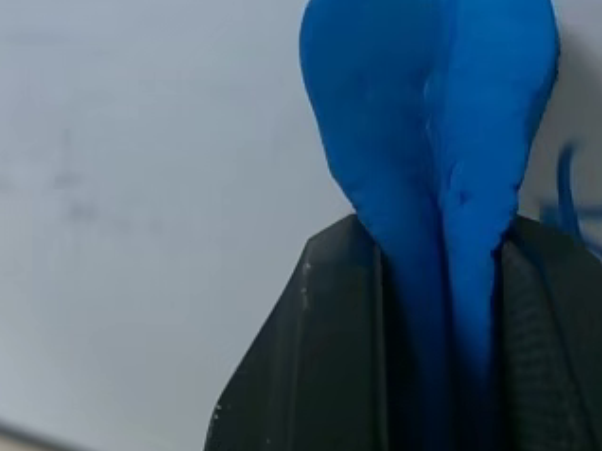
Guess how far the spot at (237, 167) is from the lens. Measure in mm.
137 millimetres
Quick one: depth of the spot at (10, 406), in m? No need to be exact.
0.22 metres
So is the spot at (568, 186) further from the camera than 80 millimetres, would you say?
Yes
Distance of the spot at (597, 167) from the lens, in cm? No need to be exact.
11 centimetres
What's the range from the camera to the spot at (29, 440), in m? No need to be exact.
0.22 metres
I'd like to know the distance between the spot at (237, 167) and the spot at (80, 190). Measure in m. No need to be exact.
0.04 metres
